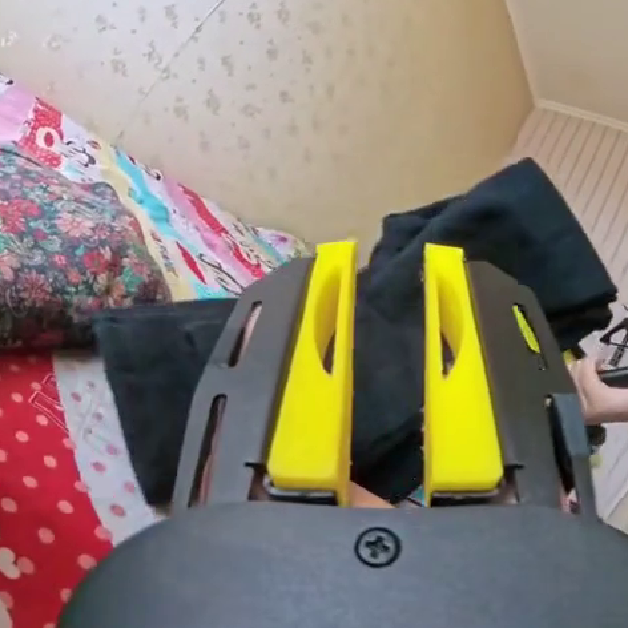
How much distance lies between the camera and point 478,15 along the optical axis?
2094 mm

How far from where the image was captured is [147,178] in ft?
4.578

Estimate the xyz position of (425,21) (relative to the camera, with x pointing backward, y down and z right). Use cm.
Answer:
(-193.2, -192.8, 65.4)

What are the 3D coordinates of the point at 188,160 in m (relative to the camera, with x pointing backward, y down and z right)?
(-1.715, -0.718, -0.639)

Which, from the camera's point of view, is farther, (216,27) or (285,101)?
(285,101)

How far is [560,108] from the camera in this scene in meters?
2.937

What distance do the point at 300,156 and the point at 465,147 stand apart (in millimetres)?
1655

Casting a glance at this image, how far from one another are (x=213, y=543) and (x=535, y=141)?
412.7 centimetres

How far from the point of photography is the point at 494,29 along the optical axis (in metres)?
2.259

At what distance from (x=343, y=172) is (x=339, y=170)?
38 mm

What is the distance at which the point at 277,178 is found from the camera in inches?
80.88

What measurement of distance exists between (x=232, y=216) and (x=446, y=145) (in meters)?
1.837

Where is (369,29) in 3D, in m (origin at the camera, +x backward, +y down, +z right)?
(-1.785, -1.645, 0.250)

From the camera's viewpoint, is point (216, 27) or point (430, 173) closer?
point (216, 27)

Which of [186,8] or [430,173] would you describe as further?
[430,173]

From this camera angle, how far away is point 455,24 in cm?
205.3

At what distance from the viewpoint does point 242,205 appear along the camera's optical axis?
6.636ft

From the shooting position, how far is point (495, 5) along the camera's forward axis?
6.946 ft

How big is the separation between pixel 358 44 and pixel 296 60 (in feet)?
1.427

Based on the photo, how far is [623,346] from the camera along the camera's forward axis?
90.95 inches

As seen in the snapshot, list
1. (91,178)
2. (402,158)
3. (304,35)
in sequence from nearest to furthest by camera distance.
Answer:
(91,178) < (304,35) < (402,158)

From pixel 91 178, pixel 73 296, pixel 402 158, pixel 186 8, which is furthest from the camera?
pixel 402 158

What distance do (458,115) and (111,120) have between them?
2481 mm
